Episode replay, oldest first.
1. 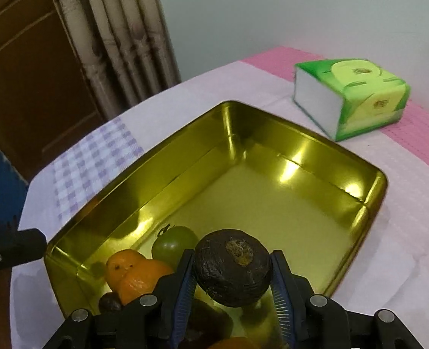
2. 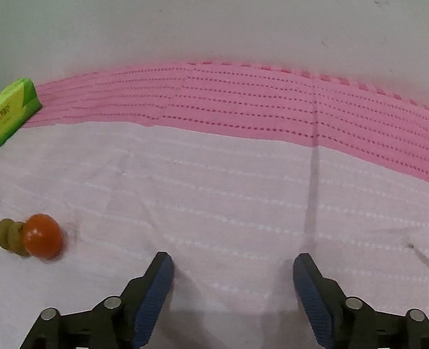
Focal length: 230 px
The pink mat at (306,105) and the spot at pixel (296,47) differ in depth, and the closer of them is the pink mat at (306,105).
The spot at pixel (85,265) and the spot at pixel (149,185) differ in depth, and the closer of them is the spot at pixel (85,265).
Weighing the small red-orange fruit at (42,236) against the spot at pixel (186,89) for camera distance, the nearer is the small red-orange fruit at (42,236).
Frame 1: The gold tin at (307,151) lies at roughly twenty centimetres from the camera.
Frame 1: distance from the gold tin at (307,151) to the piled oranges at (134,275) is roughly eighteen centimetres
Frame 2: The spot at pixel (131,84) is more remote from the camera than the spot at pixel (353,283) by eighteen centimetres.
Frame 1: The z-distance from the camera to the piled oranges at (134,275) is thirteen centimetres.
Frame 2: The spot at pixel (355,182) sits fifteen centimetres from the camera.
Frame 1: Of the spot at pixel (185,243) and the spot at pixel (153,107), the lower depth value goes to the spot at pixel (185,243).
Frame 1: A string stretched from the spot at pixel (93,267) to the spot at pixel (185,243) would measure eleven centimetres.
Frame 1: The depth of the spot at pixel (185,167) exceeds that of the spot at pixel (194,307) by eleven centimetres.
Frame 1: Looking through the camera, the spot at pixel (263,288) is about ten centimetres away.
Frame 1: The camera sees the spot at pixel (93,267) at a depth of nineteen centimetres.
